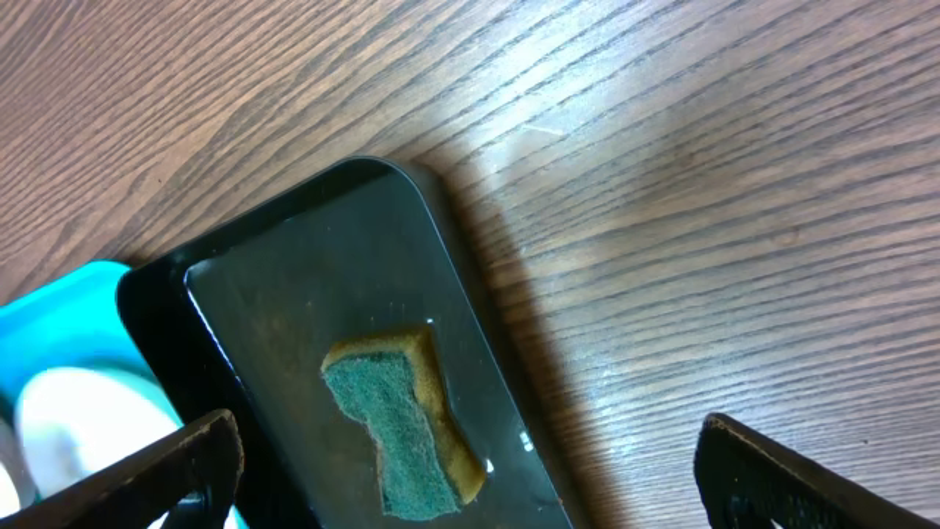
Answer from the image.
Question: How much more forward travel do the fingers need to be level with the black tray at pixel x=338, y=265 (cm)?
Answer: Roughly 14.4 cm

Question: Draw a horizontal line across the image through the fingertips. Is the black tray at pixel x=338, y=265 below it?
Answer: No

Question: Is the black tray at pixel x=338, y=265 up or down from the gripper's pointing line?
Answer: Down

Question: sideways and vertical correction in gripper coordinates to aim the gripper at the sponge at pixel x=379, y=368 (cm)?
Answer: 4.0 cm to the left, 6.3 cm down

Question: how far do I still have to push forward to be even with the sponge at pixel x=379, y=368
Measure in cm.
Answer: Roughly 10.6 cm

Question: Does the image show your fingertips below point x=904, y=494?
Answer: No

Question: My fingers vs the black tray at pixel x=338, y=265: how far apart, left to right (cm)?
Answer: 6.4 cm to the left

